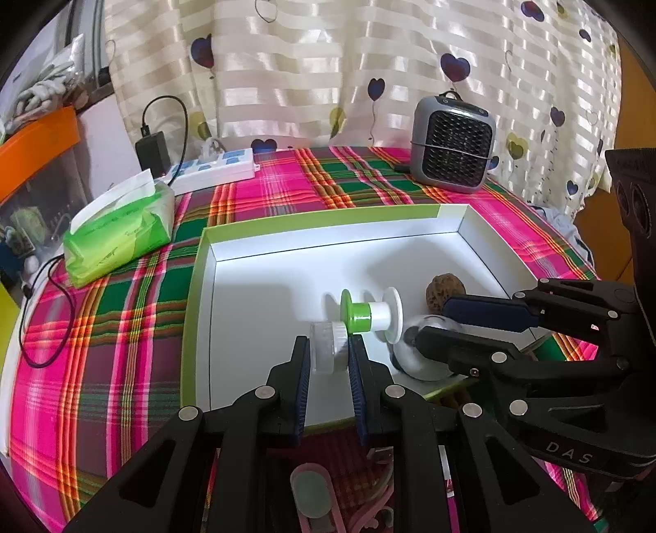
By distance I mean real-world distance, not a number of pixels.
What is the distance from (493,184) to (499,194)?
49 mm

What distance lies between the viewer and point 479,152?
0.865ft

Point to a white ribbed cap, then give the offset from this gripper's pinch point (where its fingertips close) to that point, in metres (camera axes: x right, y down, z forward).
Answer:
[328, 349], offset (0.001, -0.002, -0.016)

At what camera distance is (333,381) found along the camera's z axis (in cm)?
13.4

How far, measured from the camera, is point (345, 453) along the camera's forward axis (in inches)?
4.13

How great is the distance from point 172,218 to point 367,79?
36.4cm

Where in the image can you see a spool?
[371,314]

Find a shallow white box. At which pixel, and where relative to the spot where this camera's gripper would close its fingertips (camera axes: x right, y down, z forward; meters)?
(320, 234), offset (-0.006, -0.070, 0.071)

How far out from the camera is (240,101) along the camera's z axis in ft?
1.01

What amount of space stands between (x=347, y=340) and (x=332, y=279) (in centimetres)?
7.8

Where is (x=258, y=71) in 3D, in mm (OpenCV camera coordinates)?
(-106, -312, 276)

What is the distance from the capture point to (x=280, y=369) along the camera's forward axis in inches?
3.68

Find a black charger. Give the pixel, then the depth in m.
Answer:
(152, 152), 0.258 m

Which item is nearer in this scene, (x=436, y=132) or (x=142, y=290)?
(x=142, y=290)

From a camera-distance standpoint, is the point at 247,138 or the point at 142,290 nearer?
the point at 142,290

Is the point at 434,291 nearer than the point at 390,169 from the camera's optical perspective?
Yes

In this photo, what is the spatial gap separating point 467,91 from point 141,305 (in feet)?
2.05

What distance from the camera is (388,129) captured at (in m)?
0.42

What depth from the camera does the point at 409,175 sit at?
13.53 inches

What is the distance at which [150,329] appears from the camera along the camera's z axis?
0.15 metres

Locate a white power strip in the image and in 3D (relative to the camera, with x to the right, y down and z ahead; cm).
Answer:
(213, 170), at (-15.5, -14.6, 29.5)

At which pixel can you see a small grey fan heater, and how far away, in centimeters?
(453, 148), 27.1 centimeters

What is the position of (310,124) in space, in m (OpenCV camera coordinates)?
(-0.031, -0.269, 0.383)
